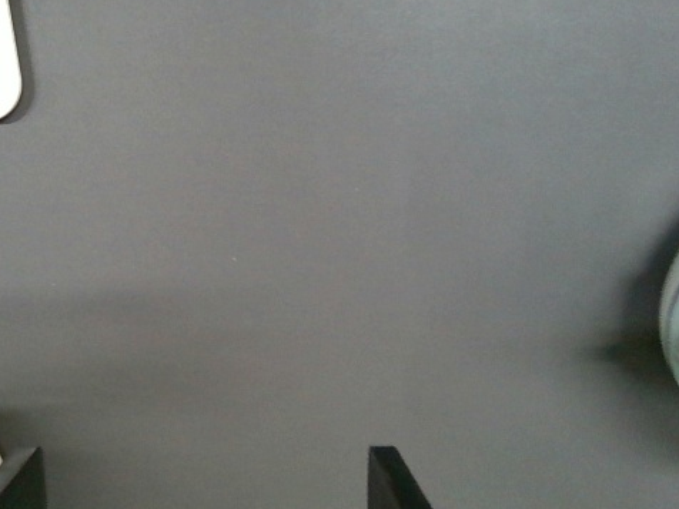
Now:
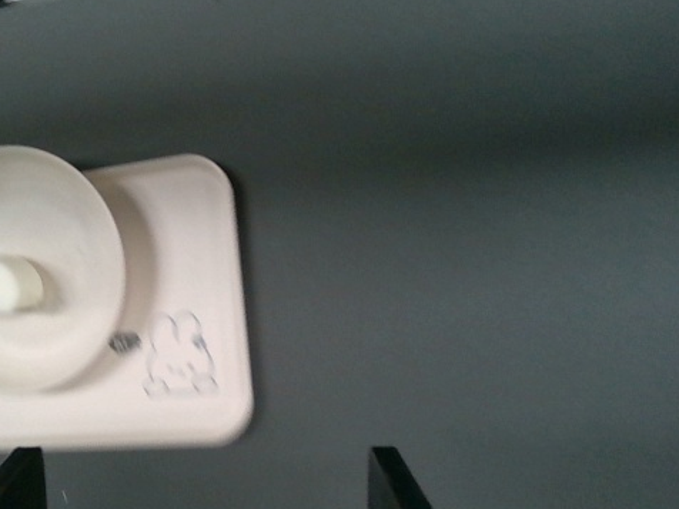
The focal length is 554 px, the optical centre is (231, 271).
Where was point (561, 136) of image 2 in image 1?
out of view
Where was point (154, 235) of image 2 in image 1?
out of view
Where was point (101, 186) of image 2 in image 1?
out of view
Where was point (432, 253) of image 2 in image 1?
out of view
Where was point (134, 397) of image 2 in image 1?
out of view
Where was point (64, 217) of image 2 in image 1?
out of view
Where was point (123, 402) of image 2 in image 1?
out of view
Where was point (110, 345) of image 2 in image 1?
out of view
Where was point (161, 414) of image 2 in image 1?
out of view
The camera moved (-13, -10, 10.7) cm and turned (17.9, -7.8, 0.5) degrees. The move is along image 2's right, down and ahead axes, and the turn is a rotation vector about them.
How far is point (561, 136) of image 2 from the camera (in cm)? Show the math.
Same point in image 1: out of view, so can't triangulate
Depth ≈ 38.4 cm
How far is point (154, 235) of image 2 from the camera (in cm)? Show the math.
Same point in image 1: out of view, so can't triangulate
Depth ≈ 44.8 cm
